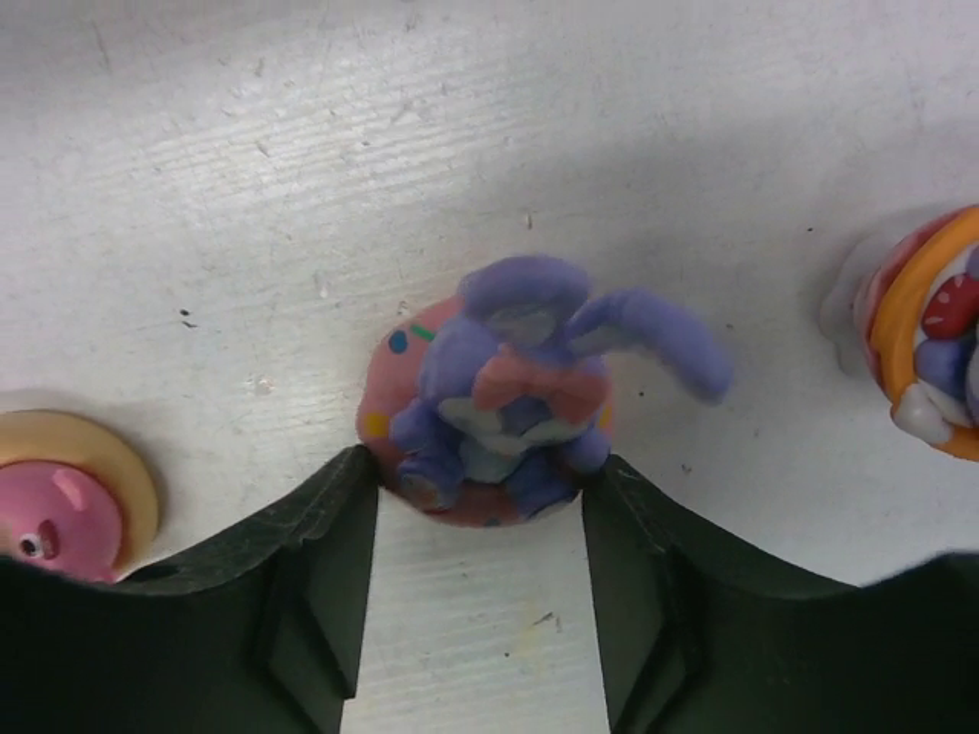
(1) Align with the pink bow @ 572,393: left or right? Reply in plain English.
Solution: To reach the pink bow @ 572,393, the hand has to go right.
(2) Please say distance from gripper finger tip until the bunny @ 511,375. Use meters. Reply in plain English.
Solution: From the end effector fingertips to the bunny @ 511,375 it is 0.049 meters.
